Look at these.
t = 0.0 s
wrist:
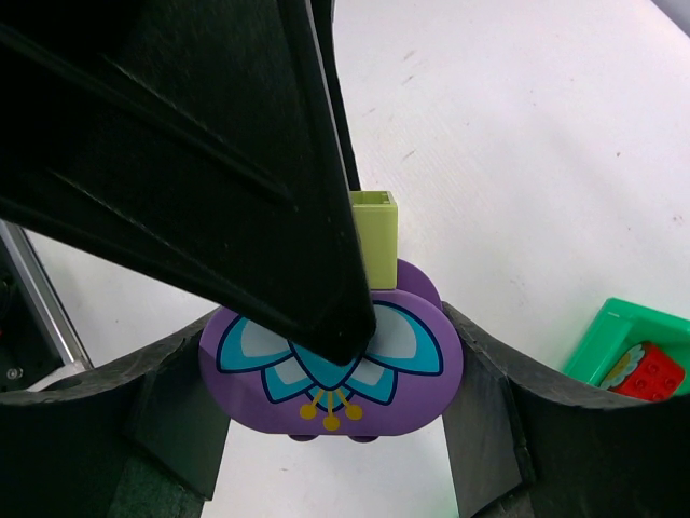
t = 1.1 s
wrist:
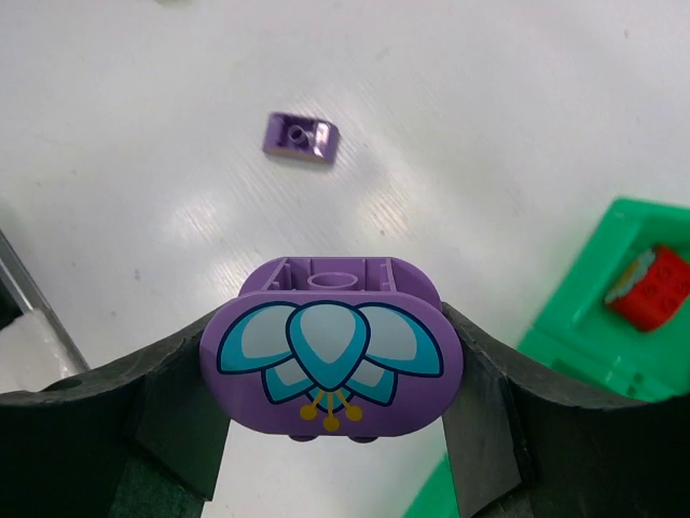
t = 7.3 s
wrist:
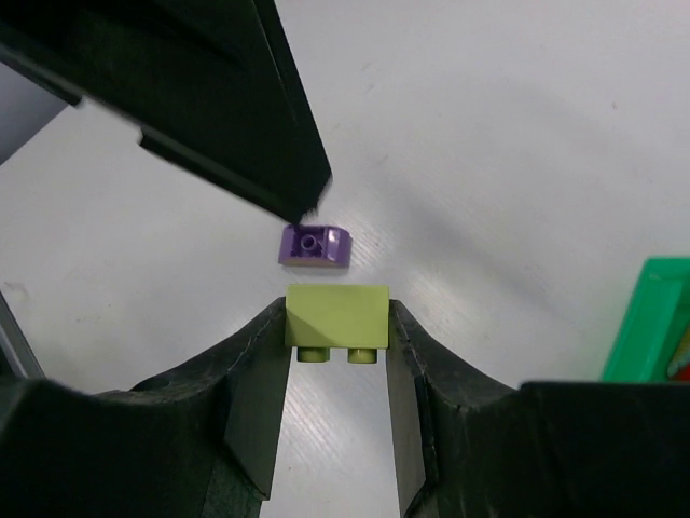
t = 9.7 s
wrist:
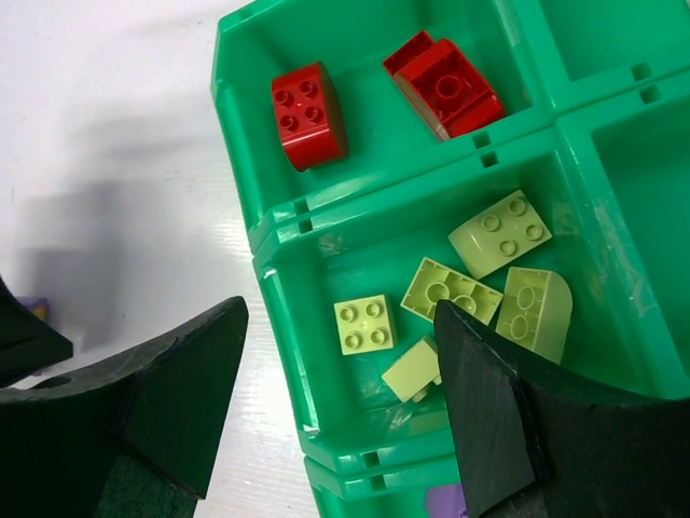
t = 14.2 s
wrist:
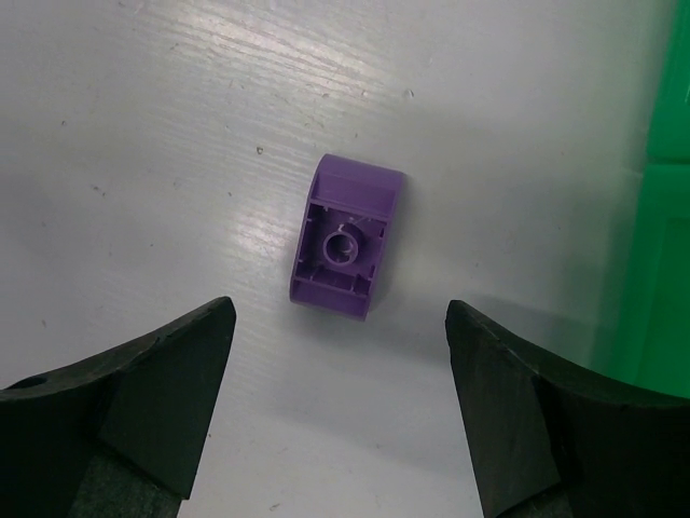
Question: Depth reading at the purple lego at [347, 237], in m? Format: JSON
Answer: {"result_m": 0.159}

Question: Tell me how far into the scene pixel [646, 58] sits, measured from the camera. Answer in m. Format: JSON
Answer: {"result_m": 0.146}

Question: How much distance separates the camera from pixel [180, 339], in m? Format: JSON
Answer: {"result_m": 0.105}

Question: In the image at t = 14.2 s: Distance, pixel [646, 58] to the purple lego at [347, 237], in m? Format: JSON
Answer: {"result_m": 0.122}

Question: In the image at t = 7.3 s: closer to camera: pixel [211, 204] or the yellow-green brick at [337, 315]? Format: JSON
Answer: {"result": "yellow-green brick at [337, 315]"}

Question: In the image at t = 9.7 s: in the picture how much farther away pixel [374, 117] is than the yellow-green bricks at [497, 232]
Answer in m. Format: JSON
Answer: {"result_m": 0.045}

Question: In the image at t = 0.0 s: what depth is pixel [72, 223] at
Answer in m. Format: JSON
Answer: {"result_m": 0.068}

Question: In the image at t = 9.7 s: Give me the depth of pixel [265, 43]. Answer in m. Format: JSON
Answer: {"result_m": 0.240}

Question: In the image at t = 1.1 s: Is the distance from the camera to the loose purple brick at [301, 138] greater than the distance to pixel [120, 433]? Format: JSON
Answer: {"result": true}

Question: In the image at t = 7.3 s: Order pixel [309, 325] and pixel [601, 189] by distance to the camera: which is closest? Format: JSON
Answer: {"result": "pixel [309, 325]"}

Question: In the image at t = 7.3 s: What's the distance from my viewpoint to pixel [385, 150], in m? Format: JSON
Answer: {"result_m": 0.404}

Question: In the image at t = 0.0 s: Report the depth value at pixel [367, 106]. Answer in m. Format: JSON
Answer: {"result_m": 0.448}

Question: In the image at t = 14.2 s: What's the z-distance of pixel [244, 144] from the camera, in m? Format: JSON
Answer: {"result_m": 0.170}

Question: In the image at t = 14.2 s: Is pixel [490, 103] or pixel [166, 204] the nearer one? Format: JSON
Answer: {"result": "pixel [490, 103]"}

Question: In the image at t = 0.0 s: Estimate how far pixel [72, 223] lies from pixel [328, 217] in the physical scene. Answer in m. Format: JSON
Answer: {"result_m": 0.041}

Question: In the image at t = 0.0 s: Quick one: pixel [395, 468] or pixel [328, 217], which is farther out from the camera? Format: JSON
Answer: {"result": "pixel [395, 468]"}

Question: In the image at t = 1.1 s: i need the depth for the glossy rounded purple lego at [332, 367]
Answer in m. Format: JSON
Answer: {"result_m": 0.097}

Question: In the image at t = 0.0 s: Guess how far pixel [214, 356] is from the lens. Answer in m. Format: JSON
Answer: {"result_m": 0.099}

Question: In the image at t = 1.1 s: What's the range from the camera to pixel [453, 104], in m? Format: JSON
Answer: {"result_m": 0.364}

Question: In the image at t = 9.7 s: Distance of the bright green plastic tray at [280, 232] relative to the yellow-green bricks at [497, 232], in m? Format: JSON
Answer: {"result_m": 0.117}

